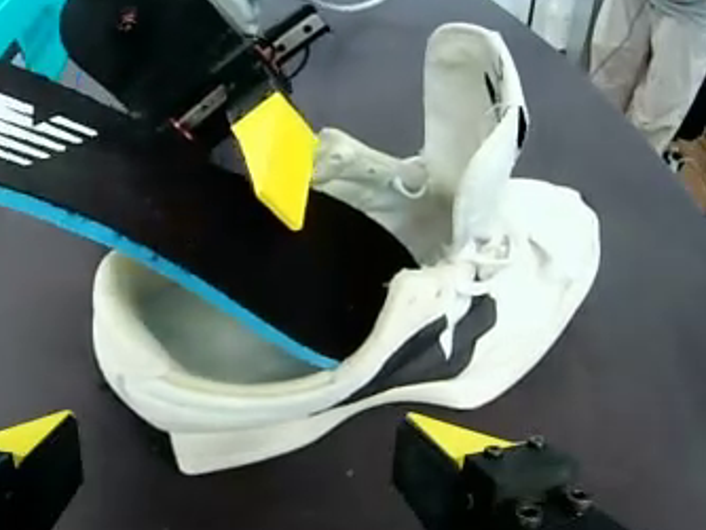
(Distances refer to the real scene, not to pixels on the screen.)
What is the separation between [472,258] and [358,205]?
0.190ft

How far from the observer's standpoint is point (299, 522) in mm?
197

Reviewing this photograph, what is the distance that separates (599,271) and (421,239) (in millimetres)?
179

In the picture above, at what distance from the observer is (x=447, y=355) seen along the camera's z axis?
7.78 inches

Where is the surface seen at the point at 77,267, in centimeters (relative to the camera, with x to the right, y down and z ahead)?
(-19.5, 0.3, 27.6)

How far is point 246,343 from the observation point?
0.17m

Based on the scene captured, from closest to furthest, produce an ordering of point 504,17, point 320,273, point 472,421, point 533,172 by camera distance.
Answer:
point 320,273
point 472,421
point 533,172
point 504,17

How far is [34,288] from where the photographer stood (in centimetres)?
26.2

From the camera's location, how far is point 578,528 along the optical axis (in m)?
0.06

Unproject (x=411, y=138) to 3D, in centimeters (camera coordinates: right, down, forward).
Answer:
(5.3, -10.6, 37.2)

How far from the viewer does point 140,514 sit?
188 mm

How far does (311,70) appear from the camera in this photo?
0.44 m

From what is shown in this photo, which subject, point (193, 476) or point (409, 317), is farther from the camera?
point (193, 476)

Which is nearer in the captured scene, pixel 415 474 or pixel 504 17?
pixel 415 474

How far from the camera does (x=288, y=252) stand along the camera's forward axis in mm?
150

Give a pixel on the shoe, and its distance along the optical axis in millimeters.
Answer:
[455,303], 183 millimeters

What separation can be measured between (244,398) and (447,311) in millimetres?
87

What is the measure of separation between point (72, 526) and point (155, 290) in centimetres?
15.1
